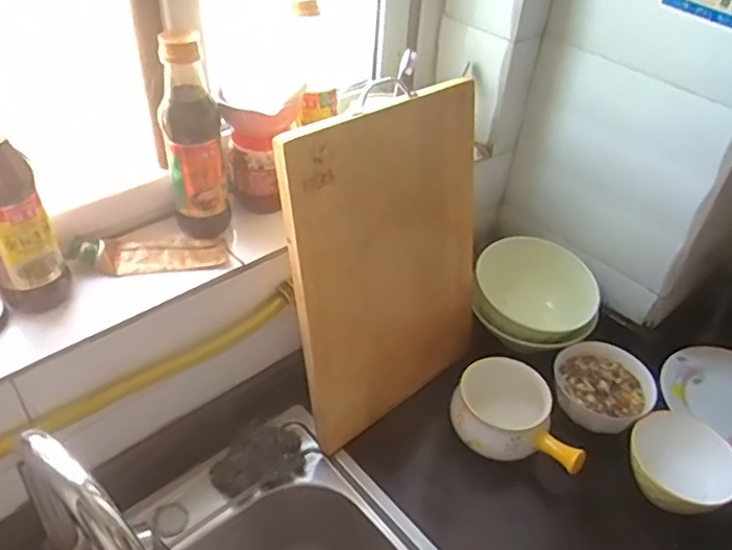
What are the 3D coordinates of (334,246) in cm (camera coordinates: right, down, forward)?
(-3.6, -3.2, 70.2)

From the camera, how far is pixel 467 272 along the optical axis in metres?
0.911

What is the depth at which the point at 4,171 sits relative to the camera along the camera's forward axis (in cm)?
56.7

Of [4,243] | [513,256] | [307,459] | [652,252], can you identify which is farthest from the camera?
[513,256]

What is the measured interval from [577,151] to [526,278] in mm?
230

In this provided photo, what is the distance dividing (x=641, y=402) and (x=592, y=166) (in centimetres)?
36.3

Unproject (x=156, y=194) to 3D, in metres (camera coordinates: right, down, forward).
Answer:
(-0.259, -0.100, 0.774)

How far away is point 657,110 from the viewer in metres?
0.832

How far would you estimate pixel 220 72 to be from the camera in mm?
1027

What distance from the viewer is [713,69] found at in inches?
31.68

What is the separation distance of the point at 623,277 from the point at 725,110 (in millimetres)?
323

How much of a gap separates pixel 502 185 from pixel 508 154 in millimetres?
64

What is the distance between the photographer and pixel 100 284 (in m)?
0.690

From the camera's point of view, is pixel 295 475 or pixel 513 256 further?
pixel 513 256

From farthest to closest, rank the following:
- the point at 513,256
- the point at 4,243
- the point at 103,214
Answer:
the point at 513,256 > the point at 103,214 > the point at 4,243

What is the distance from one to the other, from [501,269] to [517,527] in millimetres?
412

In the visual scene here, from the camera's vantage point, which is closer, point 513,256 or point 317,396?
point 317,396

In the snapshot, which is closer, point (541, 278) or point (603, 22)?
point (603, 22)

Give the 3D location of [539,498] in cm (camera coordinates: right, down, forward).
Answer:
(23.8, 30.4, 85.1)

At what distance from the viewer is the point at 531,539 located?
2.773ft

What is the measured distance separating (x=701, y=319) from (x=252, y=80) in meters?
0.899

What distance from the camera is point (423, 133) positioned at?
74.6 cm

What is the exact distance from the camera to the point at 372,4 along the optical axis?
89.0cm
